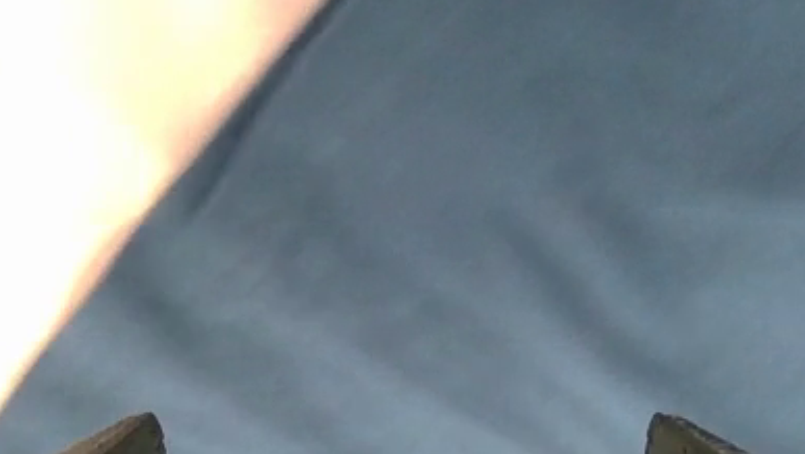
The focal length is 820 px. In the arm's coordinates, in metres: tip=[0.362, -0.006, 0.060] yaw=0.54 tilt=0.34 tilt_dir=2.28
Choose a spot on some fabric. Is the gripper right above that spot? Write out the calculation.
Fabric: at (681, 117)
Spot straight below the gripper: (417, 300)
Error right in the picture ≈ 0.054 m
Error up in the picture ≈ 0.045 m
Picture right, in the arm's axes = (cos(yaw), sin(yaw)) = (cos(0.54), sin(0.54)) = (0.858, 0.514)
Picture up, in the arm's axes = (-sin(yaw), cos(yaw)) = (-0.514, 0.858)
Move = error right × picture right + error up × picture up = 0.054 × (0.858, 0.514) + 0.045 × (-0.514, 0.858) = (0.023, 0.066) m
New position = tip + move = (0.362, -0.006) + (0.023, 0.066) = (0.385, 0.060) m
Length of the move = √(0.023² + 0.066²) = 0.070 m
Lined up (within 0.02 m)? 0.070 ≥ 0.02, so no
